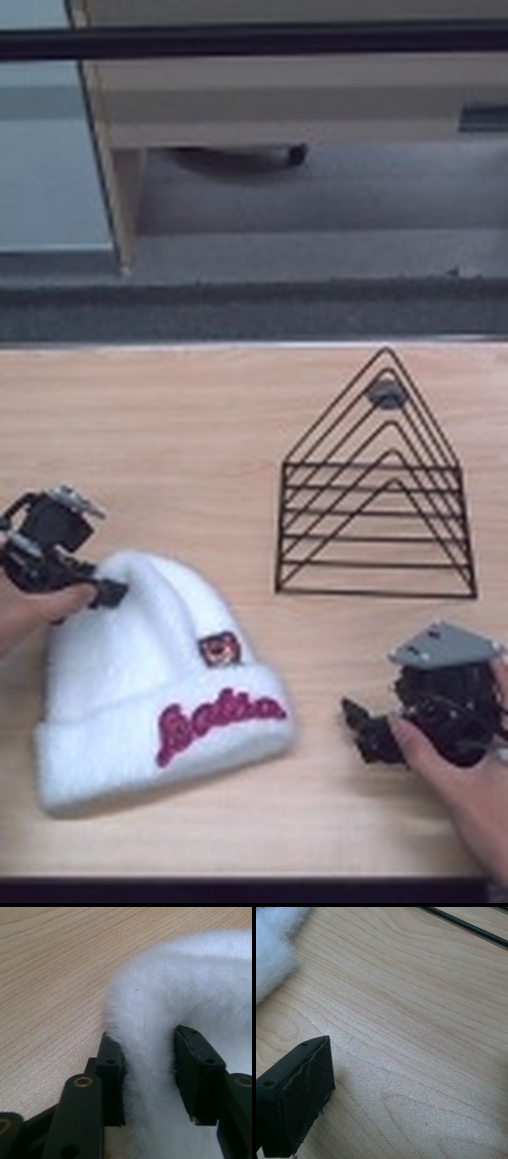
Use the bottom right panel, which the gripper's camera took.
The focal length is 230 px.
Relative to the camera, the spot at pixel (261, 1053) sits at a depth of 0.116 m.
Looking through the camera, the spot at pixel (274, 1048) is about 0.117 m away.
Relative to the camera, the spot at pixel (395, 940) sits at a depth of 0.144 m.
